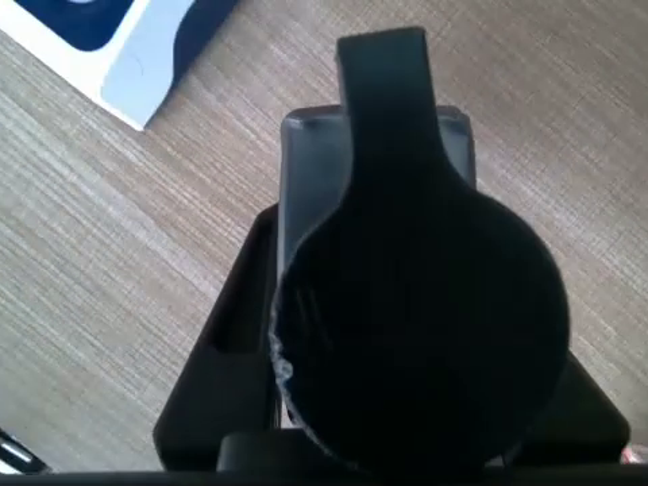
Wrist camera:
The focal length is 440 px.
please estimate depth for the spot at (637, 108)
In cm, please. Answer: 20.3 cm
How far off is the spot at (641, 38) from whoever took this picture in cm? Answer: 20.1 cm
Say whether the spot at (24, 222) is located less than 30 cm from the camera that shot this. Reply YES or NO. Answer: YES
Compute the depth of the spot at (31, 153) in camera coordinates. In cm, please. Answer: 20.4 cm
